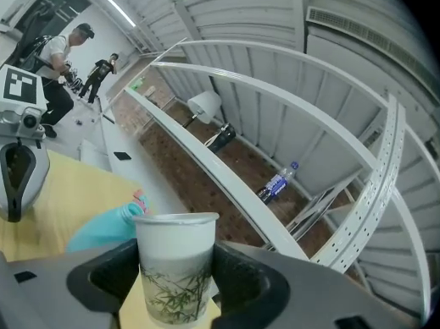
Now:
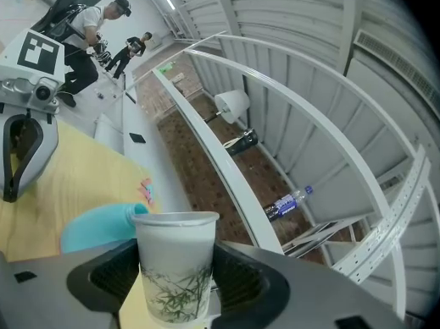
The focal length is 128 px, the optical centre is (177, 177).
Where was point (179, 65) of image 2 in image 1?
[149, 79]
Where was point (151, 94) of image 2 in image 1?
[127, 112]
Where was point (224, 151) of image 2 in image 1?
[207, 151]
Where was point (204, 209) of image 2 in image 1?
[202, 210]
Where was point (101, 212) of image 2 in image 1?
[98, 219]
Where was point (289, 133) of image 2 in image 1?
[264, 119]
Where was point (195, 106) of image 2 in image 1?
[171, 115]
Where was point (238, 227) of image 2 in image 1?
[239, 221]
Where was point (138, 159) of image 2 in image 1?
[127, 174]
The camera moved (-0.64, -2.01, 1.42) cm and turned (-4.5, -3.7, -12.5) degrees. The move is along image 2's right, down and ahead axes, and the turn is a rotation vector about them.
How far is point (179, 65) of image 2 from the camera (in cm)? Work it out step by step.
Same point in image 1: (149, 79)
Lens distortion: too large to triangulate
Depth: about 233.3 cm
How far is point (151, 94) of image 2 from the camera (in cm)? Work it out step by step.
Same point in image 1: (127, 112)
Lens distortion: too large to triangulate
Depth: about 231.6 cm
